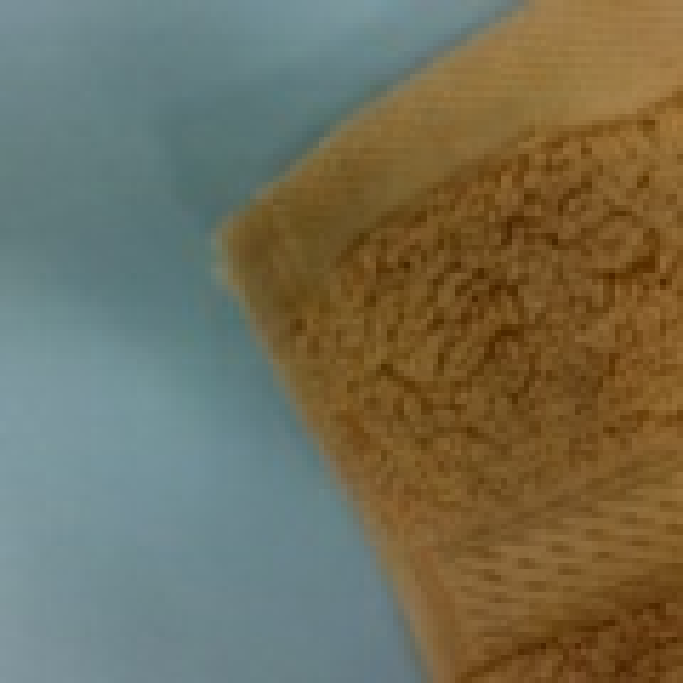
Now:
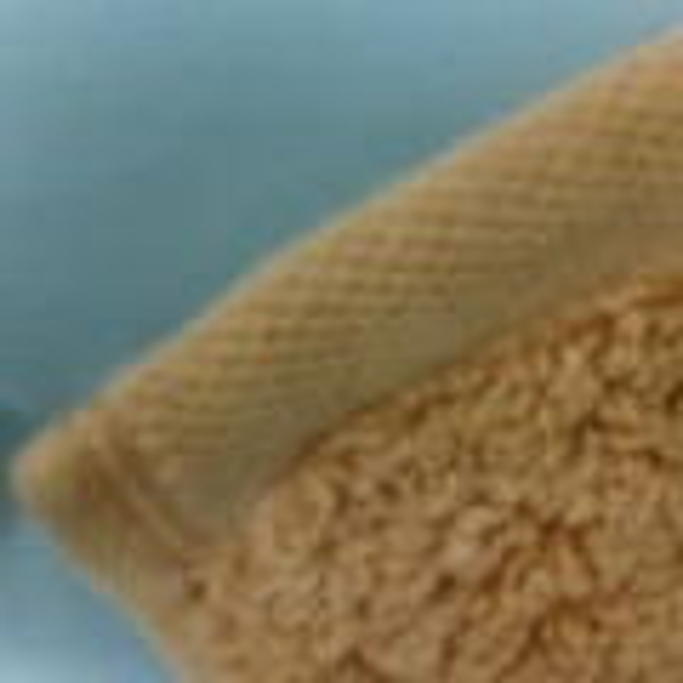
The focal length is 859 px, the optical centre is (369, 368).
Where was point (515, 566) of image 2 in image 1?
[477, 307]
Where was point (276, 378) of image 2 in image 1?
[345, 190]
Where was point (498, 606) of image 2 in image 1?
[468, 332]
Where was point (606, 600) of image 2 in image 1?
[530, 327]
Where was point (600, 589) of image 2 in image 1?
[526, 321]
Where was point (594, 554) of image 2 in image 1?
[522, 298]
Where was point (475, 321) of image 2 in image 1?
[451, 159]
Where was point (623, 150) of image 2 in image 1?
[527, 59]
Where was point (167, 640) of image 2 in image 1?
[280, 358]
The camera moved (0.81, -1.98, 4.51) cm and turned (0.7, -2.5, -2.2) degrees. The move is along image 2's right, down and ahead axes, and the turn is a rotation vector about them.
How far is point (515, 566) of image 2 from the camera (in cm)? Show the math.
Same point in image 1: (477, 307)
Lens distortion: small
With the camera's turn undone = (477, 307) rotated by (-0.7, 2.5, 2.2) degrees = (517, 322)
Disparity in y = 322 - 566 = -244 px
Pixels from centre = 322 - 368 = -46 px
Depth = (focal length * move down - pixels from centre * move ahead) / disparity = (859 * (-1.98) - (-46) * 4.51) / (-244) = (-1700.82 - (-207.46)) / (-244) = -1493.36 / (-244) = 6.1 cm
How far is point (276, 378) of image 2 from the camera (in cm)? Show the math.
Same point in image 1: (345, 190)
Lens distortion: small
With the camera's turn undone = (345, 190) rotated by (-0.7, 2.5, 2.2) degrees = (389, 201)
Disparity in y = 201 - 378 = -177 px
Pixels from centre = 201 - 368 = -167 px
Depth = (focal length * move down - pixels from centre * move ahead) / disparity = (859 * (-1.98) - (-167) * 4.51) / (-177) = (-1700.82 - (-753.17)) / (-177) = -947.65 / (-177) = 5.4 cm
